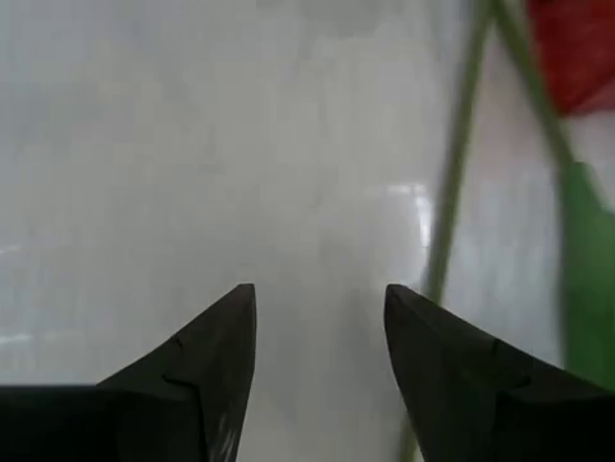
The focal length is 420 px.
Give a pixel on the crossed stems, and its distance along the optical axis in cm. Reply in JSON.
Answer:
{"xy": [450, 193], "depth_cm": 14.1}

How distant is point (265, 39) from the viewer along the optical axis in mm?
151

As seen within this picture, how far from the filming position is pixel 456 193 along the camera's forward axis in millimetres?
141

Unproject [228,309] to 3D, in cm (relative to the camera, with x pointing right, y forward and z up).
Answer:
(-1.6, 8.5, -1.6)

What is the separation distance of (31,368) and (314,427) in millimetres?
99

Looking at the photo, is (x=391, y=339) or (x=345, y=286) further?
(x=345, y=286)

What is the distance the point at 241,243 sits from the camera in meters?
0.14

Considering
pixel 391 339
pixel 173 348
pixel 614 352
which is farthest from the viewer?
pixel 614 352

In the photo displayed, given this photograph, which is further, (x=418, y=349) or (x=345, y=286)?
(x=345, y=286)

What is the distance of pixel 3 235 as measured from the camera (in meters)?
0.14

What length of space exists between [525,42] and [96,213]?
0.16 metres

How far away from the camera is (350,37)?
0.15 meters

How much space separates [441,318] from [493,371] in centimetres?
2.0

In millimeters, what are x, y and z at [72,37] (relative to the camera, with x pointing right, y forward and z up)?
(-91, 154, 74)

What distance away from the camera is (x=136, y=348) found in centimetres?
13.7

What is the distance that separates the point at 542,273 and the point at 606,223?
26 millimetres

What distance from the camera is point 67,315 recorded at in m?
0.14

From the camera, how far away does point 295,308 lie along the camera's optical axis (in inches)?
5.41
